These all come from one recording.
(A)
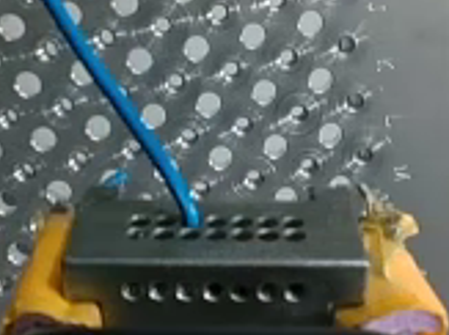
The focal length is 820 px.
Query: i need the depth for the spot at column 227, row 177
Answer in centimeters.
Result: The depth is 29.8 cm.
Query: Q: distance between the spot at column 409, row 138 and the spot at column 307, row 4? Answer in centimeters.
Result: approx 6.0 cm
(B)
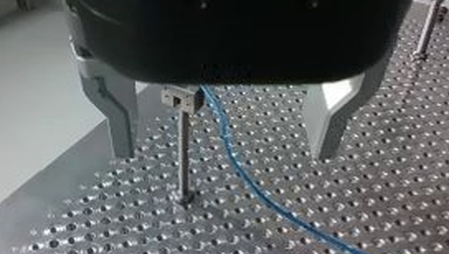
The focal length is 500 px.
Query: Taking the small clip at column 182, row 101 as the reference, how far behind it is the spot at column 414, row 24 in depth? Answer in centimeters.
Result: Something like 36.0 cm.
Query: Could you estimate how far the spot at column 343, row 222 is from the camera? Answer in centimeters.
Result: It's roughly 44.0 cm from the lens.
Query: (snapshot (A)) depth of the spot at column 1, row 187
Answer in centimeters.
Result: Roughly 29.7 cm from the viewpoint.
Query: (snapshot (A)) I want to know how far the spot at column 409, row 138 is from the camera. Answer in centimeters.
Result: That's 29.5 cm.
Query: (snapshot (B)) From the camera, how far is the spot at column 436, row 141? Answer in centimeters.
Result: Around 52.4 cm.
